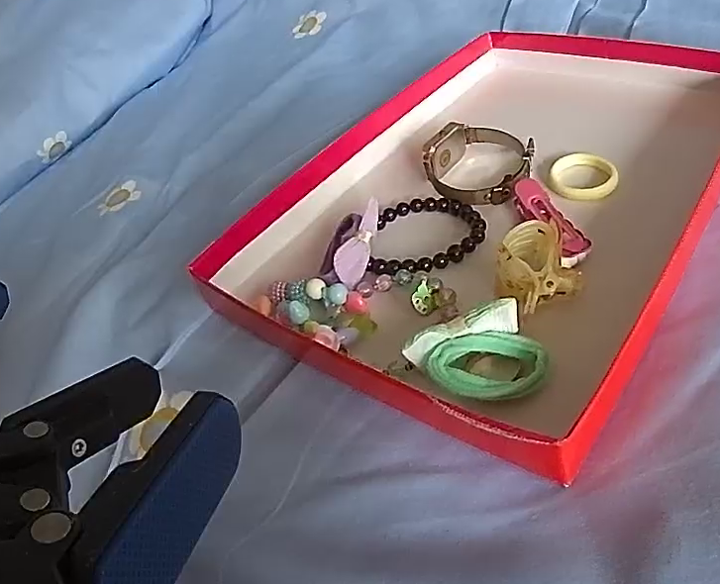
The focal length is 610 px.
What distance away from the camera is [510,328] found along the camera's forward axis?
23.1cm

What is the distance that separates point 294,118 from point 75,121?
0.372 meters

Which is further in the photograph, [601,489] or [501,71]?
[501,71]

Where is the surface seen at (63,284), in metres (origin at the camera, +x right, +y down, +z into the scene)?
(-0.236, 0.000, 0.441)

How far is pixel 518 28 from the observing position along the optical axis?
1.639ft

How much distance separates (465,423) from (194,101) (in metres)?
0.562

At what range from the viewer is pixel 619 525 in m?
0.163

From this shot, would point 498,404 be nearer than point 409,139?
Yes

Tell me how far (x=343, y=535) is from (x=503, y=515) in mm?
55

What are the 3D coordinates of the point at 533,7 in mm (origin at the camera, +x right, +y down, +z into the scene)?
(154, -263, 502)

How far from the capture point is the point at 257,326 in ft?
0.916

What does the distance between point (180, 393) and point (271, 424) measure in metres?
0.058

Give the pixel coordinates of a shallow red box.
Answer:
(661, 274)

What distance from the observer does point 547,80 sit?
15.42 inches

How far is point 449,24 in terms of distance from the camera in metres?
0.554

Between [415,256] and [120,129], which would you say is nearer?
[415,256]

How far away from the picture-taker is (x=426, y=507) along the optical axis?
196 millimetres

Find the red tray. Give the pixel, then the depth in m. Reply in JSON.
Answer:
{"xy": [634, 334], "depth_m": 0.188}

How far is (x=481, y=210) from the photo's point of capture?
1.016ft
